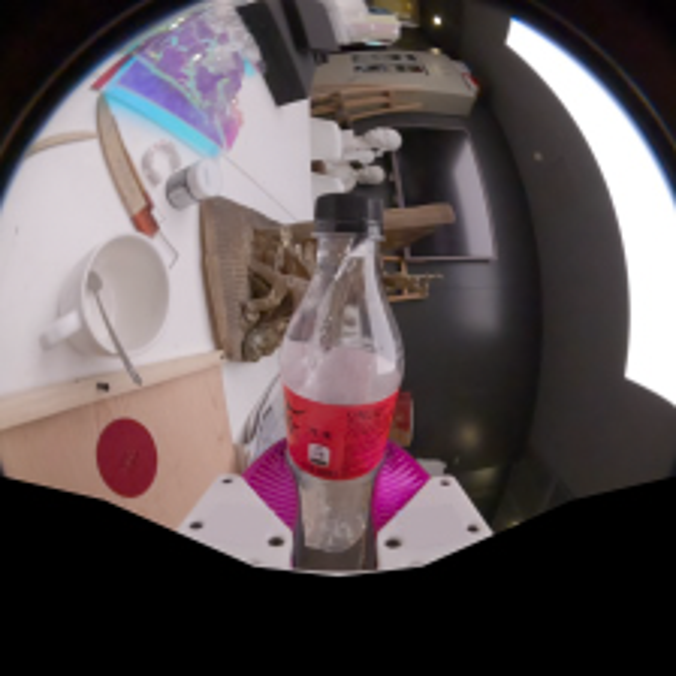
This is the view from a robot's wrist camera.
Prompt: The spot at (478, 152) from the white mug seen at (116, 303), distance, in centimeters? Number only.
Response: 307.0

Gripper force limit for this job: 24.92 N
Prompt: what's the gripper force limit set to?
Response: 24.92 N

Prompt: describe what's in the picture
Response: A wrist-camera view of a gripper with magenta ribbed fingers at a clear bottle with a red label and black cap, beside a white table holding a cup, a carved brown object and other clutter.

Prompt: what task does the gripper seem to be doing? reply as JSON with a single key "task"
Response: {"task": "grasping or holding a bottle"}

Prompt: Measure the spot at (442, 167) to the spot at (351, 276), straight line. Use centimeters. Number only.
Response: 267.4

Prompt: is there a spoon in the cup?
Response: Yes, there is.

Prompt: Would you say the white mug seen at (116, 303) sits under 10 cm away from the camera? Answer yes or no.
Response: No.

